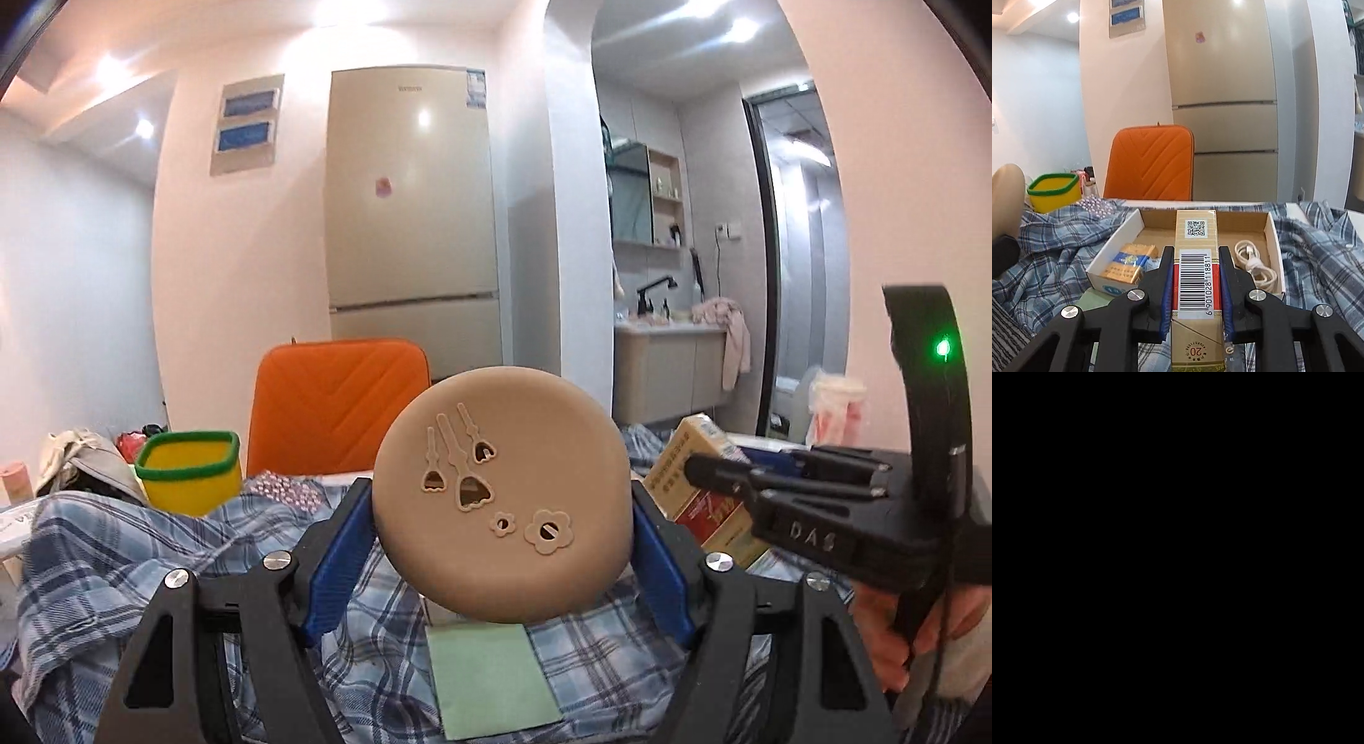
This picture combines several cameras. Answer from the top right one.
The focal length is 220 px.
camera to the yellow-blue pack at (x=1128, y=266) distance pls
Around 290 mm.
Tell me which of the surface at (x=1179, y=175) and the surface at (x=1046, y=308) is more distant from the lens.
The surface at (x=1179, y=175) is deeper.
What's the camera's distance to the open cardboard box at (x=1273, y=237)?
About 284 mm from the camera.
Estimate depth: the surface at (x=1238, y=34).
It's about 854 mm away.
depth from camera for the surface at (x=1312, y=313)
Maybe 59 mm.
Give me the range from the camera to the surface at (x=1265, y=172).
I'd say 1065 mm.
Distance of the surface at (x=1194, y=178) from the lens?
Depth: 1169 mm.
